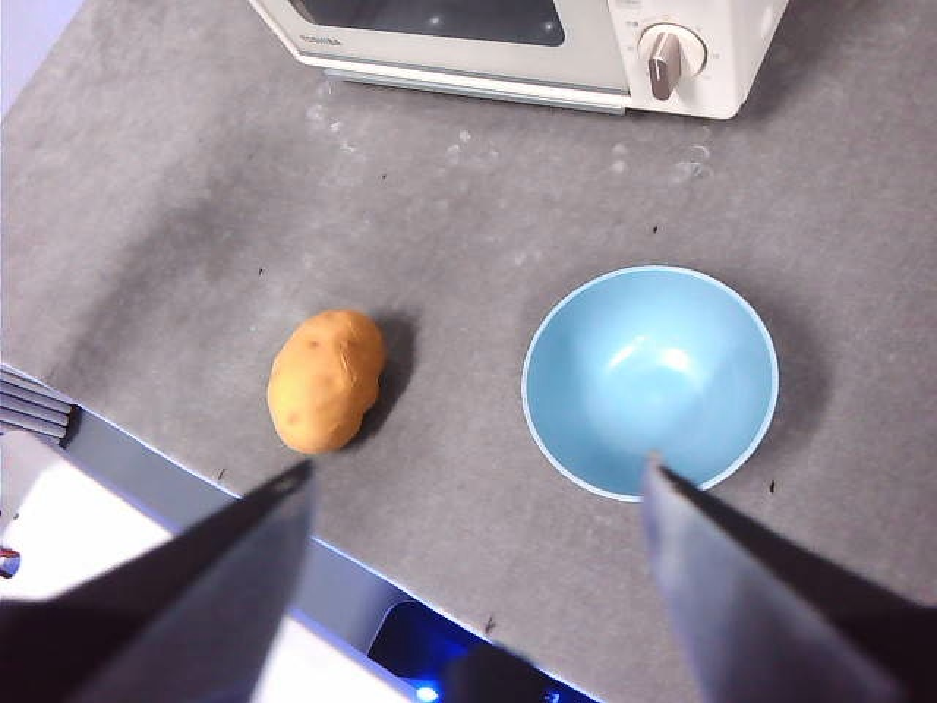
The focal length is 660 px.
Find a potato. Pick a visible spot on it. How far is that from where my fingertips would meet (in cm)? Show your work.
Where the fingertips would meet: pixel (479, 476), depth ≈ 13.4 cm
Potato: pixel (327, 380), depth ≈ 39.0 cm
Forward = object depth − fingertip depth = 39.0 − 13.4 = 25.6 cm
Right of the fingertips ≈ -9.0 cm
Down from the fingertips ≈ -0.8 cm
Total distance = √(forward² + right² + down²) = √(25.6² + (-9.0)² + (-0.8)²) = 27.1 cm
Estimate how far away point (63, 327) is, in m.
0.580
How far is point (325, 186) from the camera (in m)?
0.528
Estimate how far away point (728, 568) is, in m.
0.098
